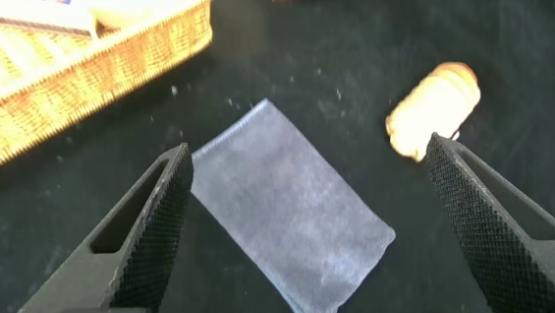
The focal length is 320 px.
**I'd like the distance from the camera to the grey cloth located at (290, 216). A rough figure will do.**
27 centimeters

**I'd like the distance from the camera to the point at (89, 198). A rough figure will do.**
26 centimeters

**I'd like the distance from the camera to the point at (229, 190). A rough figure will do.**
28 centimeters

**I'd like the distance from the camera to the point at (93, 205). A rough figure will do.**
26 centimeters

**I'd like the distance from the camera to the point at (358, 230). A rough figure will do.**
28 centimeters

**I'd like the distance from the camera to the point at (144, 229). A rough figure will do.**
8 centimeters

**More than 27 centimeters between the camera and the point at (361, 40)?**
yes

